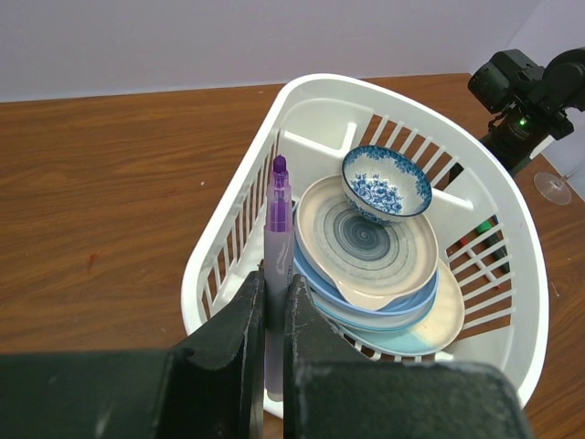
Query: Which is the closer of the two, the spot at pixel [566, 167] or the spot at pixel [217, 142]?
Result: spot at pixel [217, 142]
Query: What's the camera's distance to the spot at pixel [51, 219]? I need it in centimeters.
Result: 44.4
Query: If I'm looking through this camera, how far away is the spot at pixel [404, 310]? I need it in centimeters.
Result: 38.8
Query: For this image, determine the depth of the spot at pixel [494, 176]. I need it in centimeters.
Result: 44.2
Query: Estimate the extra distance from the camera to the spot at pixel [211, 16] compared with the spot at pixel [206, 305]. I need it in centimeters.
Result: 17.0
